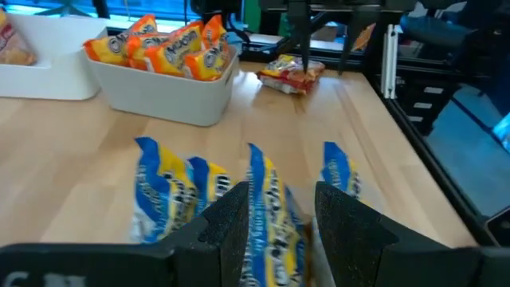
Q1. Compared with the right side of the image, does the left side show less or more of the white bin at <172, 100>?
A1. more

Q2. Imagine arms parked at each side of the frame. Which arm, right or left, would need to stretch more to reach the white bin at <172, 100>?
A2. right

